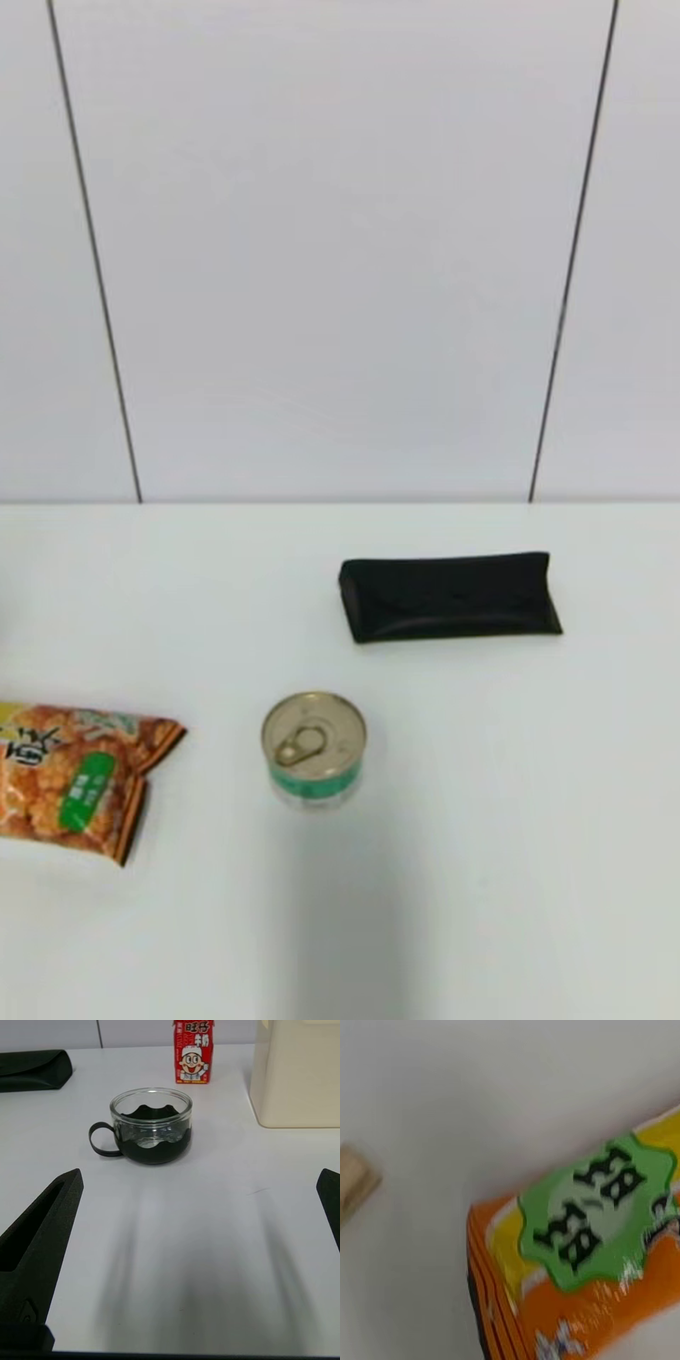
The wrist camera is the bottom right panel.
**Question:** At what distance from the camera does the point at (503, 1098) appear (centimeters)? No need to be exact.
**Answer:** 35

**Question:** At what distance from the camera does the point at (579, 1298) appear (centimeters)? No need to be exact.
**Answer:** 24

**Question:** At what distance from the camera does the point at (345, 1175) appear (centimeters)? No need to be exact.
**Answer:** 35

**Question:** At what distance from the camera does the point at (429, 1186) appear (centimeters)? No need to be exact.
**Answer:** 35

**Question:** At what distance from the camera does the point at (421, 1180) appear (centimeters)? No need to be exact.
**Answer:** 35

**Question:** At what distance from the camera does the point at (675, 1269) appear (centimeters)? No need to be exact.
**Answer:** 24

